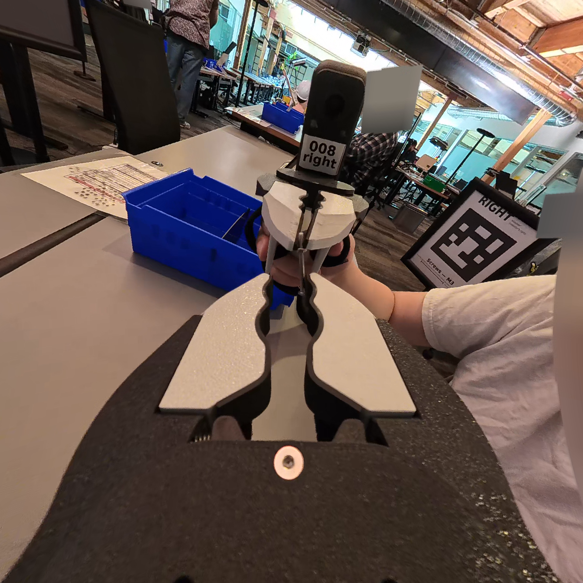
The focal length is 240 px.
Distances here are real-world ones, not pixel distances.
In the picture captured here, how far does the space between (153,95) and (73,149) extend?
147.3cm

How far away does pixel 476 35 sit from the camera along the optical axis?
3.936 m

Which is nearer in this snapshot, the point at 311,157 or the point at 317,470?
the point at 317,470

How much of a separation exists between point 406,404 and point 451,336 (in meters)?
0.400

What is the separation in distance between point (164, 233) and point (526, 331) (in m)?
0.529

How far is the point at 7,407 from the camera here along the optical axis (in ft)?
0.718

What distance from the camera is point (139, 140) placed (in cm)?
101.8

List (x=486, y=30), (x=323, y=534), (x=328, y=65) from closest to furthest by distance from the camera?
(x=323, y=534), (x=328, y=65), (x=486, y=30)

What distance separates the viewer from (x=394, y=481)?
47mm

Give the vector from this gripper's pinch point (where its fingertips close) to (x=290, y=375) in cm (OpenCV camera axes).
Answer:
(-0.1, 13.3, 21.9)

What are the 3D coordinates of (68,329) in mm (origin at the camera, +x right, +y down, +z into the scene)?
(-261, 44, 286)

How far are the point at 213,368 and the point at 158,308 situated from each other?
33.0 centimetres

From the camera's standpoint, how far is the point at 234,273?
0.407 m

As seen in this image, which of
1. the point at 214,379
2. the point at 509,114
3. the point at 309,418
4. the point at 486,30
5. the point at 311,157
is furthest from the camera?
the point at 509,114

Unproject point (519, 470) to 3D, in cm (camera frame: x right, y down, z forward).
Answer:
(27.1, 21.3, 29.1)

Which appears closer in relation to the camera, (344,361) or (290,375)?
(344,361)

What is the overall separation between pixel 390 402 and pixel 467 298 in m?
0.409

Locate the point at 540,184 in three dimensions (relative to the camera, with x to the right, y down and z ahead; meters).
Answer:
(5.047, -2.172, 4.949)

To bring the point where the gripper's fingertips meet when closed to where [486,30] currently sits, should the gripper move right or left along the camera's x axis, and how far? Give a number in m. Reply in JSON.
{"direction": "right", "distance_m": 3.102}

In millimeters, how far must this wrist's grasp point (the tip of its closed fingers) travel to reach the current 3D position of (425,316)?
356

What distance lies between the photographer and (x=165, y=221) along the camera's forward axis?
1.190ft

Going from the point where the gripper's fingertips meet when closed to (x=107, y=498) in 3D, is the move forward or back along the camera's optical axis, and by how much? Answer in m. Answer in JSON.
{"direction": "back", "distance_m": 0.100}

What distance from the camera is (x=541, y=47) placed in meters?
3.895

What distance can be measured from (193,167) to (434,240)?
85.7cm

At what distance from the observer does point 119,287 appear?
0.356 meters

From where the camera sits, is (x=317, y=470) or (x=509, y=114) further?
(x=509, y=114)

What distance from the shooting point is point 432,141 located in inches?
190.20
